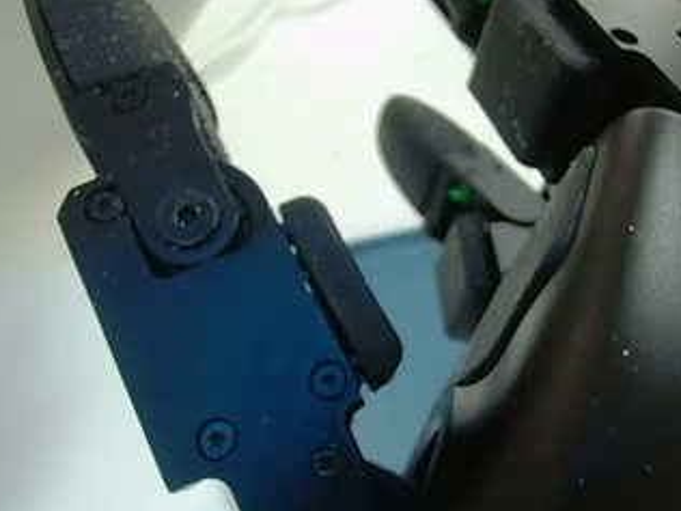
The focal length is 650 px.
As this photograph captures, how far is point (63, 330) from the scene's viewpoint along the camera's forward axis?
8.43 inches

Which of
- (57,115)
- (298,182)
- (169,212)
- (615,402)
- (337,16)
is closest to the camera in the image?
(615,402)

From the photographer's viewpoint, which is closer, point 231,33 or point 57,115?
point 57,115

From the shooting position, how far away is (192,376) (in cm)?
6.7

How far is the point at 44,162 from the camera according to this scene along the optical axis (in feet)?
0.563

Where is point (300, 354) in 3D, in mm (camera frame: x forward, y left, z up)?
(67, 4, -10)

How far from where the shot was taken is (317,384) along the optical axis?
66 millimetres

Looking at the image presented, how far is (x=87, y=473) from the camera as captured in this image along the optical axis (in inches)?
7.84

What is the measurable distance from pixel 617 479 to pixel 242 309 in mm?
39

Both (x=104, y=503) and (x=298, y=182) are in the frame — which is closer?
(x=104, y=503)

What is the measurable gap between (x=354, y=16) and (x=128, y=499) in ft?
1.045

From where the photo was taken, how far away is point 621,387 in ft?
0.160

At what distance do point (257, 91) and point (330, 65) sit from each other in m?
0.065

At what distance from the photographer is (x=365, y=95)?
38.8cm

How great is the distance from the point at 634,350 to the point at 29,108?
0.145 meters

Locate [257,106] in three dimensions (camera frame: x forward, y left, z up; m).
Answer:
(0.326, 0.039, 0.072)

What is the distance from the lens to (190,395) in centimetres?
6.6

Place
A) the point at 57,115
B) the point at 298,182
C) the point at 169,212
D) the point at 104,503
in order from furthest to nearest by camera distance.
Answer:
the point at 298,182 → the point at 104,503 → the point at 57,115 → the point at 169,212

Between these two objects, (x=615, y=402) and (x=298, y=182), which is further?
(x=298, y=182)

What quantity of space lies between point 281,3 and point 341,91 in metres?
0.059

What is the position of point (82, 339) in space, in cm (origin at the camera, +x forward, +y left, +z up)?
(21.6, 7.9, -2.6)

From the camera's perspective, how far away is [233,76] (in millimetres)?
325

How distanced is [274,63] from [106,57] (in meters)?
0.282
